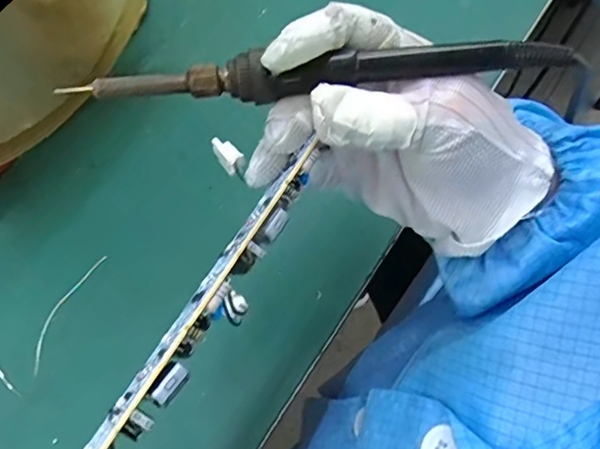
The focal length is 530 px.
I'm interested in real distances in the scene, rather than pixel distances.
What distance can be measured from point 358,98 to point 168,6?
269mm

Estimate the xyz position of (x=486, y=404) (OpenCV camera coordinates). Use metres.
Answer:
(0.078, 0.075, 0.222)

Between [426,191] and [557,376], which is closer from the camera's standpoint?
[557,376]

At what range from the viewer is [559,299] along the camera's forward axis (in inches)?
8.21

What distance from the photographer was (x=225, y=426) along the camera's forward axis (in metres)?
0.292

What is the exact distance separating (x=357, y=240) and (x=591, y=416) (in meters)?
0.153

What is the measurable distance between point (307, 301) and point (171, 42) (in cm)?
23.0

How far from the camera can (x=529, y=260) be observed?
0.241m

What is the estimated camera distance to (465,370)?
0.235 meters

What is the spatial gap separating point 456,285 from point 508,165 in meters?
0.070

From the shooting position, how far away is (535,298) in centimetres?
21.5

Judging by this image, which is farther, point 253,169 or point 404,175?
point 404,175

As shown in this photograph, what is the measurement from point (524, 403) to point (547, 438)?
0.015m

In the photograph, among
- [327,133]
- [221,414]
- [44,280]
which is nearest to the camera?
[327,133]

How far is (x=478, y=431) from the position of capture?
8.70 inches

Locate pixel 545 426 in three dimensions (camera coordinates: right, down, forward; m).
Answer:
(0.095, 0.078, 0.207)

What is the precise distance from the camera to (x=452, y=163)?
22.0 centimetres

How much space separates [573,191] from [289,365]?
6.78 inches

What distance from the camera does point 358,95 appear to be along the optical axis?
0.682 ft

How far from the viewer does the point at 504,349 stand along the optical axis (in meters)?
0.220

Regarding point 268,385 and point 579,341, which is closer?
point 579,341

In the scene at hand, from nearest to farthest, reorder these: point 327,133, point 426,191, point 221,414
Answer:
1. point 327,133
2. point 426,191
3. point 221,414

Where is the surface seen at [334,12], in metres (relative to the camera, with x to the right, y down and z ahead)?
(0.014, -0.084, 0.212)
